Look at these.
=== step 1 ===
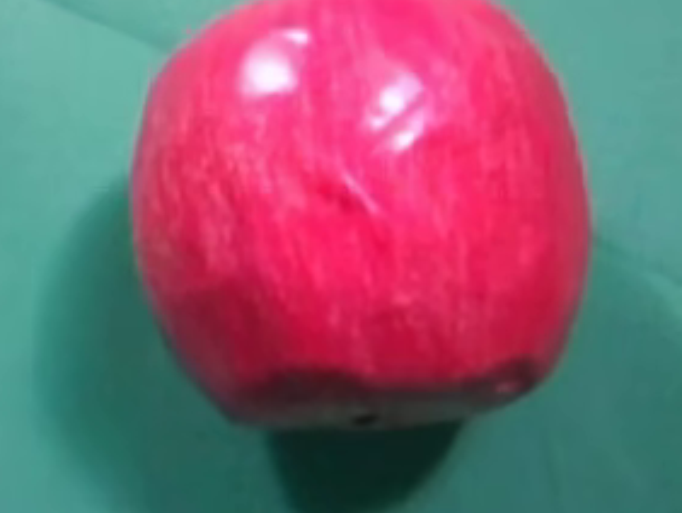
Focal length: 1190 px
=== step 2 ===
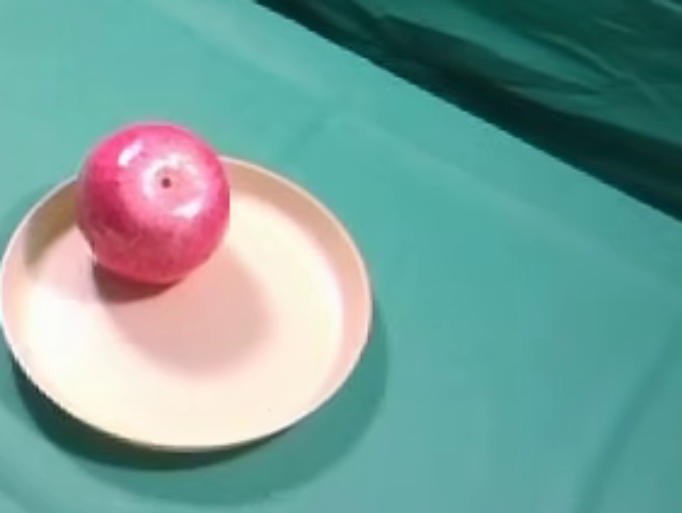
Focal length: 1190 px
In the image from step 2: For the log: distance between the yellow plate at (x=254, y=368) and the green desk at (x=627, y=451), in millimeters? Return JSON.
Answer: {"answer_mm": 178}
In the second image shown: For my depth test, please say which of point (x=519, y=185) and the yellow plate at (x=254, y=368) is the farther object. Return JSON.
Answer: {"answer": "point (x=519, y=185)"}
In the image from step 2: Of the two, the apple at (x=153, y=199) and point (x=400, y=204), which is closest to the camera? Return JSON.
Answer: {"answer": "apple at (x=153, y=199)"}
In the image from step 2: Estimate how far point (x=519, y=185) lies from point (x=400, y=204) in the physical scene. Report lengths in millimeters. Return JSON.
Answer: {"answer_mm": 70}
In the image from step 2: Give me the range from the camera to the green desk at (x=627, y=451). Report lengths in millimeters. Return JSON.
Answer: {"answer_mm": 581}
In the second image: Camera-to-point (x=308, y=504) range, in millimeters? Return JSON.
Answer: {"answer_mm": 537}
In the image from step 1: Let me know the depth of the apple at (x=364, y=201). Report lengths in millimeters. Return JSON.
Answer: {"answer_mm": 170}
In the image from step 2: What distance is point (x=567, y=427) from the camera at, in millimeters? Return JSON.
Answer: {"answer_mm": 585}
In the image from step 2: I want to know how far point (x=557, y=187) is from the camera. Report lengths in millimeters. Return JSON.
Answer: {"answer_mm": 687}
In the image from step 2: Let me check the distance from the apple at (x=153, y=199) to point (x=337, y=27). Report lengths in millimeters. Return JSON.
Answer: {"answer_mm": 279}
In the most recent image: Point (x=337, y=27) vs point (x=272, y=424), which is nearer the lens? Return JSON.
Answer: {"answer": "point (x=272, y=424)"}
